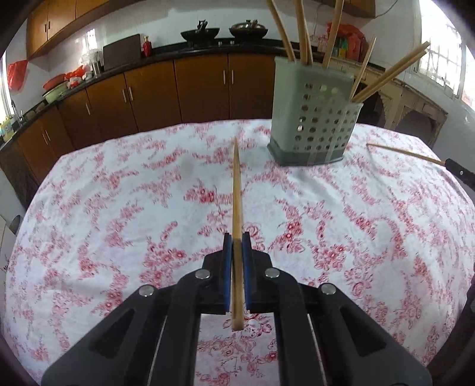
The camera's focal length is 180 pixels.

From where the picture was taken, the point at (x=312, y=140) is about 8.9 inches away.
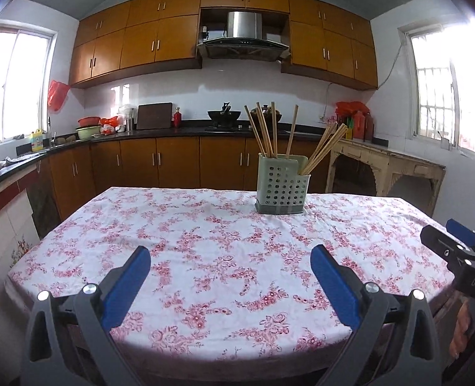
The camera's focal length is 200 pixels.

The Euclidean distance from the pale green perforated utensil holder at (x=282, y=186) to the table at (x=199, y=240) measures 9.3 inches.
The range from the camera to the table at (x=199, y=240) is 14.4 inches.
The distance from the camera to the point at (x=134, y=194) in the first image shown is 8.5 inches.
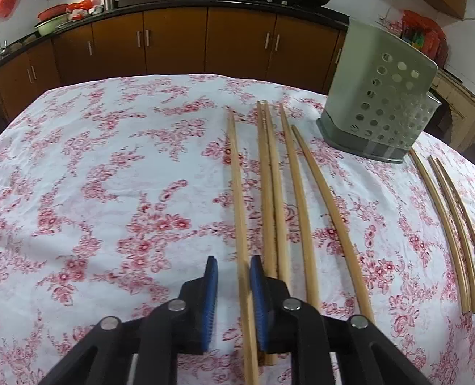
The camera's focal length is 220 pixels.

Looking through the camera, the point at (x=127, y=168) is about 6.9 inches away.
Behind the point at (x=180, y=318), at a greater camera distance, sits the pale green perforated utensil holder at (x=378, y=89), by 3.9 inches.
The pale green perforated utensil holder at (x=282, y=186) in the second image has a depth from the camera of 18.4 inches.
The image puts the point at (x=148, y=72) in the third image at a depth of 47.6 inches.
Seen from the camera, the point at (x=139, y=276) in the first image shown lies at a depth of 5.6 inches.
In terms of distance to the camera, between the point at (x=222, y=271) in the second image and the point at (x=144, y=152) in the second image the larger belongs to the point at (x=144, y=152) in the second image.
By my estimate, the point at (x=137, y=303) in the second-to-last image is 8.1 inches from the camera.
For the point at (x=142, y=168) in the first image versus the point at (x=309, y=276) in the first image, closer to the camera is the point at (x=309, y=276) in the first image.
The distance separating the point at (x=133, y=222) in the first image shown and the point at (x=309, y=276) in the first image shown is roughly 7.7 inches.
